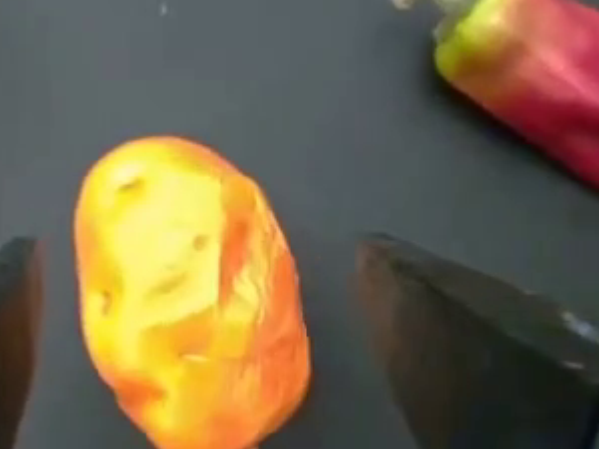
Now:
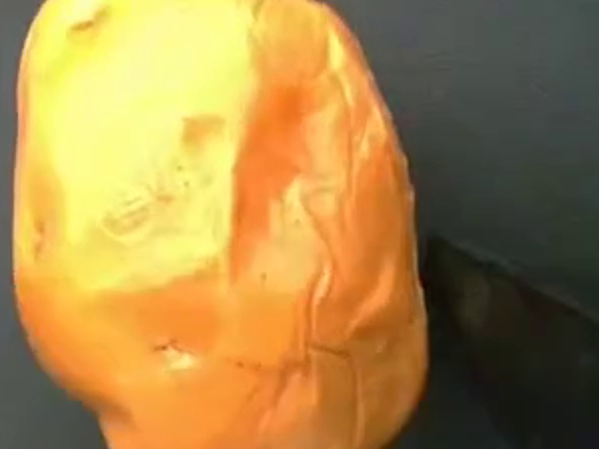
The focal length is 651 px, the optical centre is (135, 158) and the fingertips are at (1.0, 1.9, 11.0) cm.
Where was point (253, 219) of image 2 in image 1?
[226, 285]
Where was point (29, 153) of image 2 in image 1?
[95, 256]
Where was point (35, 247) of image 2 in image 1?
[102, 307]
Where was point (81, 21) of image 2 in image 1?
[125, 184]
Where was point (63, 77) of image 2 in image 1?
[119, 214]
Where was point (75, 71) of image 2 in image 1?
[126, 210]
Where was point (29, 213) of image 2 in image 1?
[94, 290]
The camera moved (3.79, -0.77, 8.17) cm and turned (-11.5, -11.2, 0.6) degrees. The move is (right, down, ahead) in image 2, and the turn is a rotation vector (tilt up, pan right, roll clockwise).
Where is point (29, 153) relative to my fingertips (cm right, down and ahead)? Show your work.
In image 1: (95, 256)
Lens distortion: small
Without the rotation = (95, 256) rotated by (11.5, 11.2, -0.6) degrees = (223, 124)
Parallax in x = 223 - 29 = 194 px
Pixels from centre = 223 - 135 = 88 px
Depth = (focal length * move right - pixels from centre * move ahead) / parallax = (651 * 3.79 - 88 * 8.17) / 194 = (2467.29 - 718.96) / 194 = 1748.33 / 194 = 9.0 cm
Right of the camera = (x - centre x) * depth / focal length = (29 - 135) * 9.0 / 651 = -1.5 cm
Down from the camera = (y - centre y) * depth / focal length = (153 - 158) * 9.0 / 651 = -0.1 cm
From the fingertips = (right, down, depth) - fingertips = (-1.5, -0.1, 9.0) - (1.0, 1.9, 11.0) = (-2.5, -2.0, -2.0) cm
Between the fingers? no
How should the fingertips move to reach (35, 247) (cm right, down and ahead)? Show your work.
In image 1: (102, 307)
Lens distortion: small
Without the rotation = (102, 307) rotated by (11.5, 11.2, -0.6) degrees = (230, 174)
Parallax in x = 230 - 35 = 195 px
Pixels from centre = 230 - 135 = 95 px
Depth = (focal length * move right - pixels from centre * move ahead) / parallax = (651 * 3.79 - 95 * 8.17) / 195 = (2467.29 - 776.15) / 195 = 1691.14 / 195 = 8.7 cm
Right of the camera = (x - centre x) * depth / focal length = (35 - 135) * 8.7 / 651 = -1.3 cm
Down from the camera = (y - centre y) * depth / focal length = (247 - 158) * 8.7 / 651 = 1.2 cm
From the fingertips = (right, down, depth) - fingertips = (-1.3, 1.2, 8.7) - (1.0, 1.9, 11.0) = (-2.3, -0.7, -2.3) cm
Between the fingers? maybe
